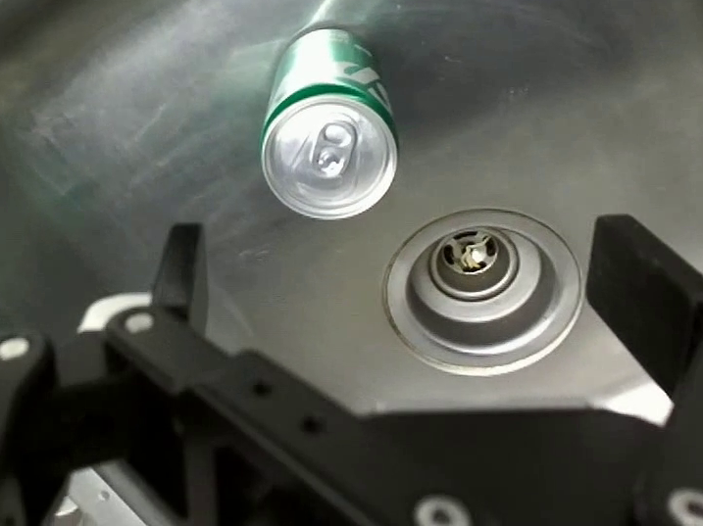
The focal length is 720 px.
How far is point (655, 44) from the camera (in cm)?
35.7
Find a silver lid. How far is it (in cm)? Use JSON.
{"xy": [328, 150], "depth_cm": 27.8}
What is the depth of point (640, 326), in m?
0.139
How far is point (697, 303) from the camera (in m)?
0.126
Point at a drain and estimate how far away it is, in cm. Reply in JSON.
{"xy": [480, 289], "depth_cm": 42.2}
